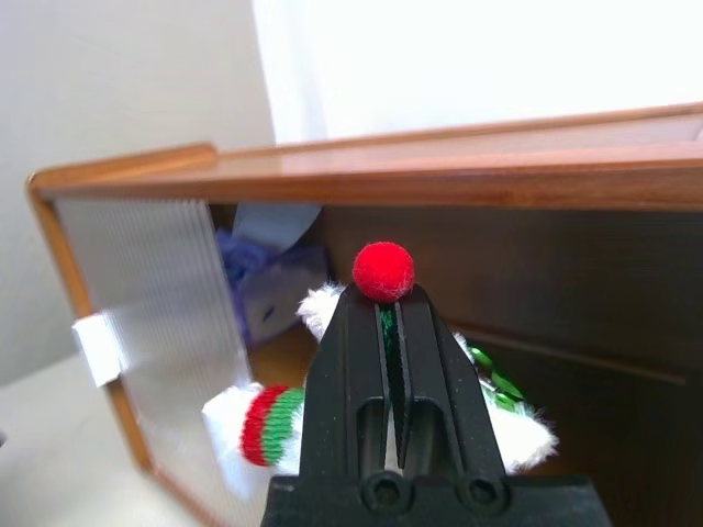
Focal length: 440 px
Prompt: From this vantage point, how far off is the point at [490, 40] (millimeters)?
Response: 593 millimeters

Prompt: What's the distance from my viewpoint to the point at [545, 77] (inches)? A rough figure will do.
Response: 22 inches

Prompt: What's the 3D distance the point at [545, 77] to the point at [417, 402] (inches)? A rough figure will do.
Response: 24 inches

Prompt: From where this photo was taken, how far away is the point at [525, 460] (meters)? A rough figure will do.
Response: 0.10 meters

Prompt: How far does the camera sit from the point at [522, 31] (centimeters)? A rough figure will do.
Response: 56 centimeters

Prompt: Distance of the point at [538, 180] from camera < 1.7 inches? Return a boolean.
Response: false

